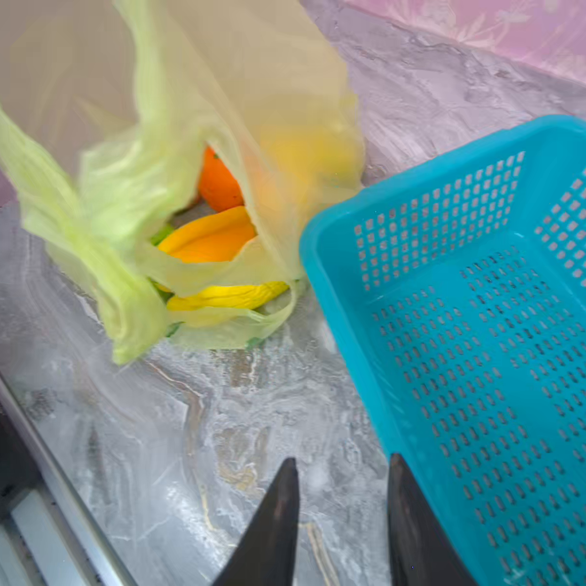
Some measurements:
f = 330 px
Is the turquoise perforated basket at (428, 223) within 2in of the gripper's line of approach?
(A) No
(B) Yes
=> A
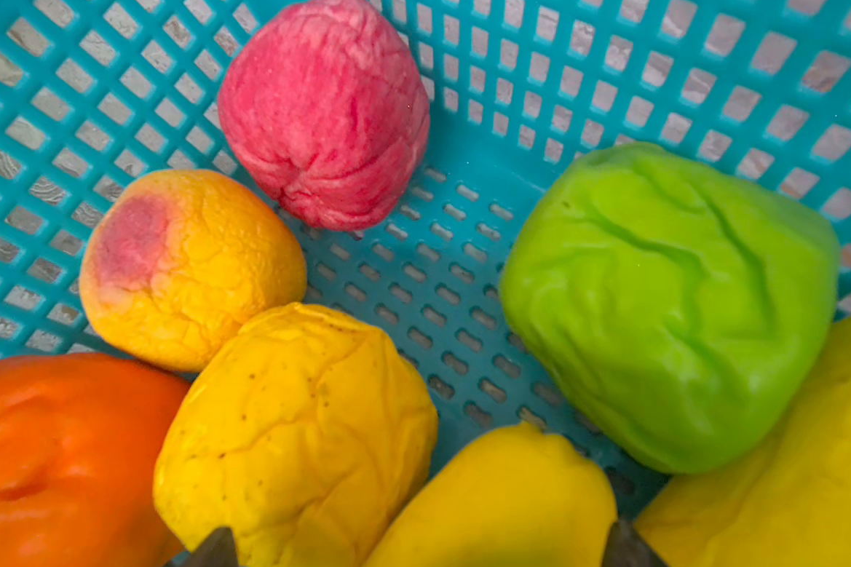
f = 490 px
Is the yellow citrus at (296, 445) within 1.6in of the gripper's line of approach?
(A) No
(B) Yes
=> B
